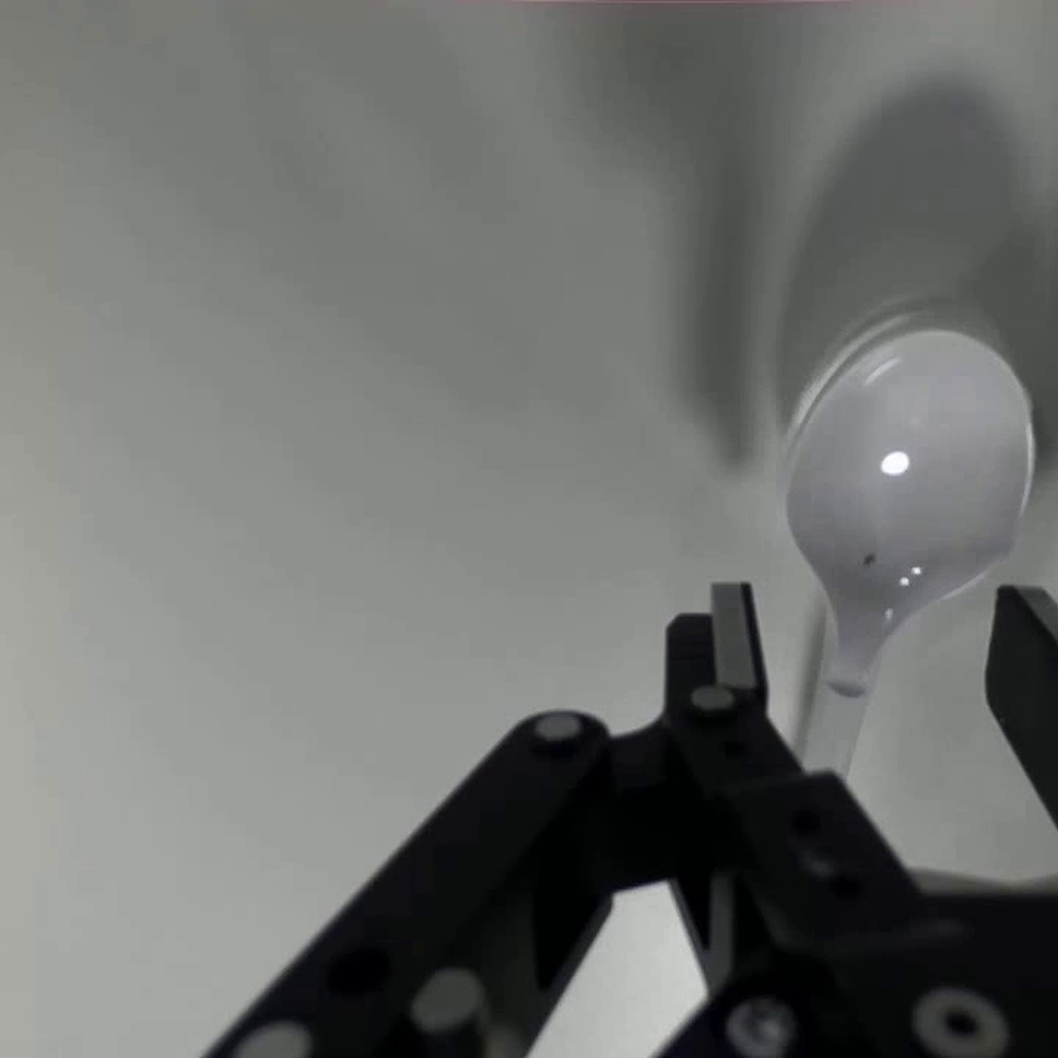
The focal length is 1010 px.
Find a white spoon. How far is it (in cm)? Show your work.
Location: (911, 423)
Edge pixels: (797, 543), (1018, 531)
Size in the image = sqrt((1018 - 797)^2 + (543 - 531)^2) = 221 px
Actual size: about 3.7 cm
Distance = focal length * actual size / size in the image = 1010 * 3.7 / 221 = 16.9 cm
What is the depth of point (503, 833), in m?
0.100
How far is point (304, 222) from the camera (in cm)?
16.7
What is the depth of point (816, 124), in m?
0.153
